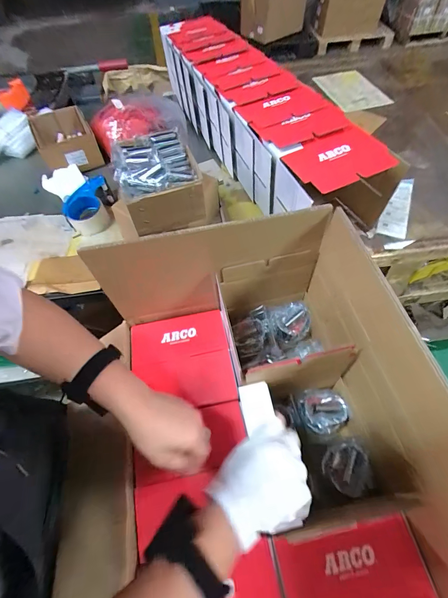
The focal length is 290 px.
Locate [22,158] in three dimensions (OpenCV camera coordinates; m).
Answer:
(-0.612, -0.428, 0.878)

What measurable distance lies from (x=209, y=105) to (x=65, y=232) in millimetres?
486

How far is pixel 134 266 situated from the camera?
1.453 feet

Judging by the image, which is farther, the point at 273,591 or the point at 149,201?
the point at 149,201

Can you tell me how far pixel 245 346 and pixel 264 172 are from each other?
36.5cm

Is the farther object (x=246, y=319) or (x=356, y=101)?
(x=356, y=101)

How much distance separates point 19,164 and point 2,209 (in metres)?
0.150

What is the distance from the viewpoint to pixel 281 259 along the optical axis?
48.1cm

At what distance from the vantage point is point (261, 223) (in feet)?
1.345

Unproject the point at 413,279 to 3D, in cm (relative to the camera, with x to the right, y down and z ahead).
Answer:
(53.5, -5.5, 81.3)

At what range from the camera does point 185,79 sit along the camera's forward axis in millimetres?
847

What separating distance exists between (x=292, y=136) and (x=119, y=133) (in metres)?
0.516

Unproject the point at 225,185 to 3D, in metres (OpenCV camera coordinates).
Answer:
(0.003, -0.300, 0.766)

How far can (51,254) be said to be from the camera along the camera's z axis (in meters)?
0.679

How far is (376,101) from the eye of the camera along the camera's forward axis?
3.136 ft

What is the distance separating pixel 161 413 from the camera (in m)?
0.346

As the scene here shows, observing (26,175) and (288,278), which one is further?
(26,175)

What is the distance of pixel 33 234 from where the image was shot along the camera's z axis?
28.39 inches

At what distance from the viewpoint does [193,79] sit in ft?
2.545

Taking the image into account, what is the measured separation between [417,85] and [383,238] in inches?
29.55

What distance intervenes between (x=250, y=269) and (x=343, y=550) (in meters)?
0.405

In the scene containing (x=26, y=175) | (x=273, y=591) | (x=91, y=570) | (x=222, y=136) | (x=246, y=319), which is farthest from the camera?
(x=26, y=175)

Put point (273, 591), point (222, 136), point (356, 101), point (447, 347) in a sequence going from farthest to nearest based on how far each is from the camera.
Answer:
point (447, 347) > point (356, 101) > point (222, 136) > point (273, 591)
